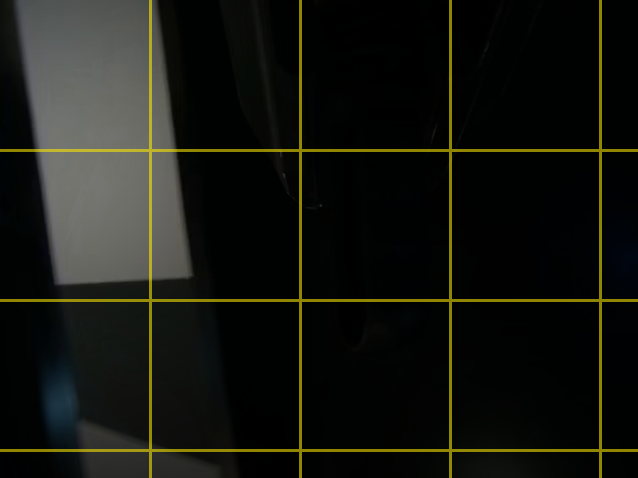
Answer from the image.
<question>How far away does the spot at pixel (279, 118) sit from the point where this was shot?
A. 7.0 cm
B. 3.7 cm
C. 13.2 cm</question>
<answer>A</answer>
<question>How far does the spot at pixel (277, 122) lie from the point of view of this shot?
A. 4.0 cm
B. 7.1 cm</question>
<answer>B</answer>
